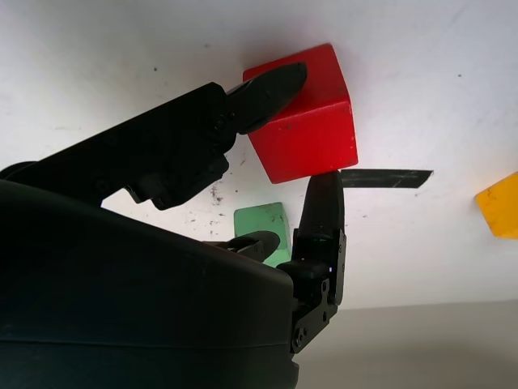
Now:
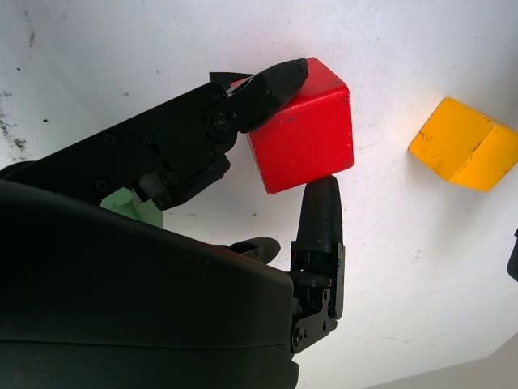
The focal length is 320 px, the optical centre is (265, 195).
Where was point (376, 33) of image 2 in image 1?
[467, 146]
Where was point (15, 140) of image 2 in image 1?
[216, 197]
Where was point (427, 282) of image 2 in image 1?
[470, 259]
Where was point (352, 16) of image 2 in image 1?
[451, 139]
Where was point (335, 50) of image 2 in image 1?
[432, 155]
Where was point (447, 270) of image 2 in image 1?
[490, 253]
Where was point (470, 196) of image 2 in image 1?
out of view
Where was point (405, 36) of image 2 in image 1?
[491, 145]
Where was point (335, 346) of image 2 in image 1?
[382, 286]
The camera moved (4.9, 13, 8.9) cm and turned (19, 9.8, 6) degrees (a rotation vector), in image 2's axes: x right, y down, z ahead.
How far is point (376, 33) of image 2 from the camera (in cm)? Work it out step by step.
Match in image 1: (467, 146)
Lens distortion: small
Without the rotation = (467, 146) rotated by (-19, -9.8, -6) degrees = (396, 236)
Disparity in y = 236 - 33 = 203 px
Pixels from centre = 236 - 195 = 41 px
Depth = (focal length · move down - pixels from centre · move ahead) / disparity = (320 · 13 - 41 · 8.9) / 203 = (4160 - 364.9) / 203 = 3795.1 / 203 = 18.7 cm
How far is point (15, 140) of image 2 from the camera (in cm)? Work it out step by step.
Match in image 1: (216, 197)
Lens distortion: small
Without the rotation = (216, 197) rotated by (-19, -9.8, -6) degrees = (159, 319)
Disparity in y = 319 - 140 = 179 px
Pixels from centre = 319 - 195 = 124 px
Depth = (focal length · move down - pixels from centre · move ahead) / disparity = (320 · 13 - 124 · 8.9) / 179 = (4160 - 1103.6) / 179 = 3056.4 / 179 = 17.1 cm
